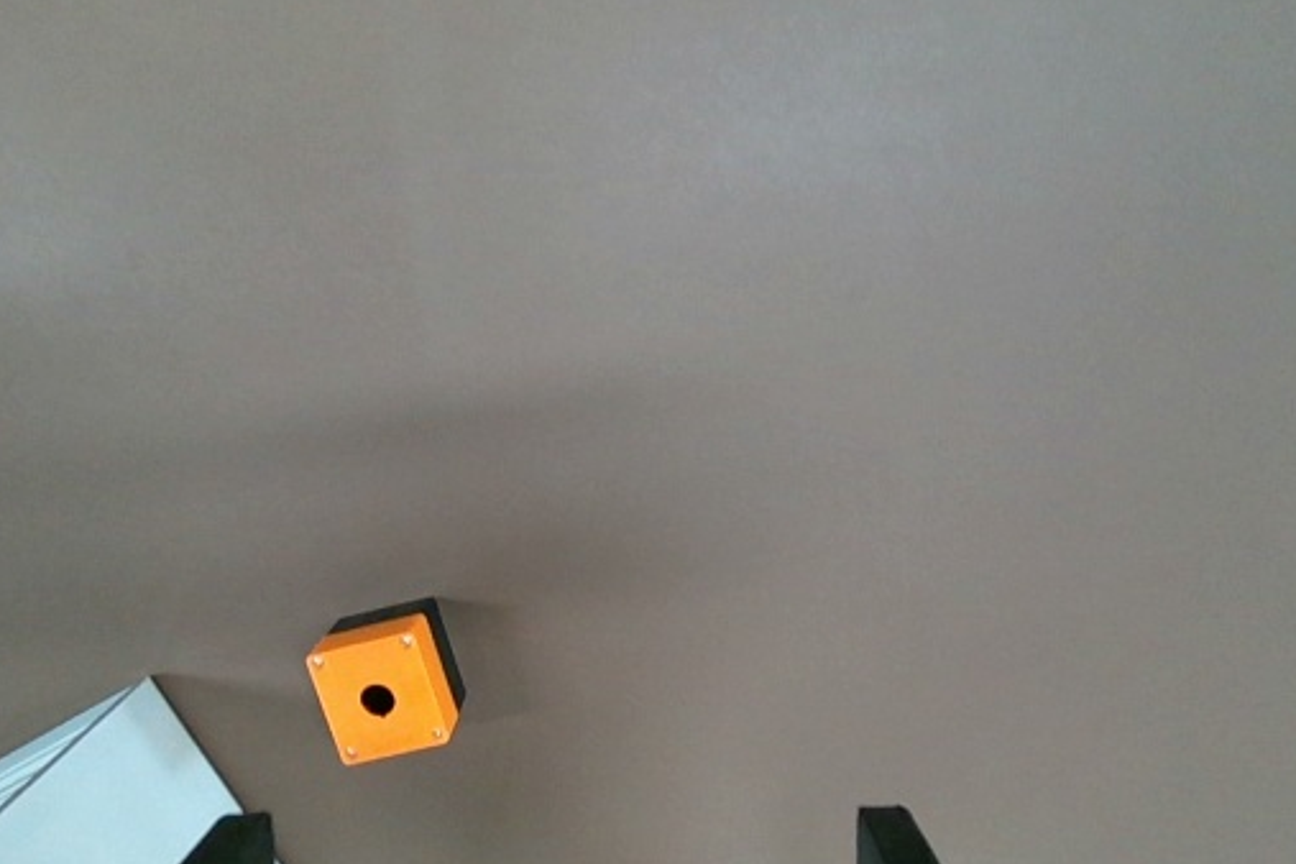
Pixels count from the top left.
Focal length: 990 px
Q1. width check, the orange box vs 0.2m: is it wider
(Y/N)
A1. N

